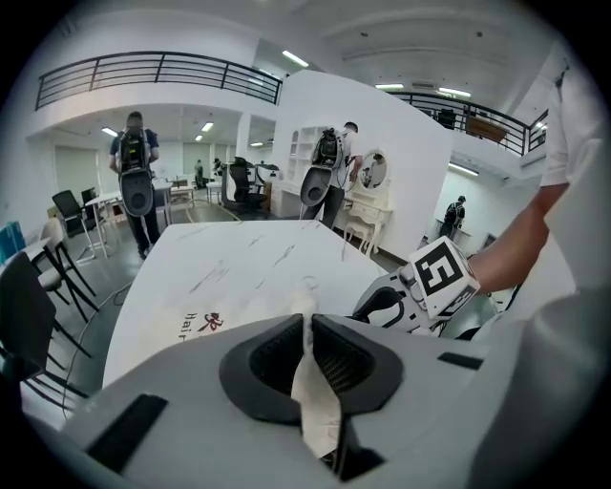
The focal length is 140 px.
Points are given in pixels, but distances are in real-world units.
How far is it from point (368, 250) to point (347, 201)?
807 mm

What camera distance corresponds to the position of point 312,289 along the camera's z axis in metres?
0.331

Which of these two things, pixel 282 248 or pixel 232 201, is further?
pixel 232 201

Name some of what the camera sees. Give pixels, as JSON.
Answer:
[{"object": "marker cube", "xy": [442, 275]}]

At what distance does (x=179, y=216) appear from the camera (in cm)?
244.2

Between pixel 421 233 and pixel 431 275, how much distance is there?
2326 millimetres

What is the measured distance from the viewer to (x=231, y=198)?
110.13 inches

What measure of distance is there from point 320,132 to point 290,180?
3.997 feet

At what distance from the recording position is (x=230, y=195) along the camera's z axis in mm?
2797

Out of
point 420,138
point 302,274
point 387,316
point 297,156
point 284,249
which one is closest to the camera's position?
point 387,316

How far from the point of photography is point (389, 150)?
6.011 ft

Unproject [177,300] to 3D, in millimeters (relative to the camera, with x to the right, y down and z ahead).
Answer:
(-254, 111, 214)

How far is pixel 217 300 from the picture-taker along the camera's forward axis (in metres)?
0.242

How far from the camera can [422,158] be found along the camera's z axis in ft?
5.150

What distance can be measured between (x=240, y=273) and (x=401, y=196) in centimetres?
239.1

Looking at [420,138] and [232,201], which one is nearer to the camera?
[420,138]

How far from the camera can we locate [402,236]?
2.046 meters

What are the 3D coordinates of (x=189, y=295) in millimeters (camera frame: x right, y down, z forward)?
(-237, 105, 234)
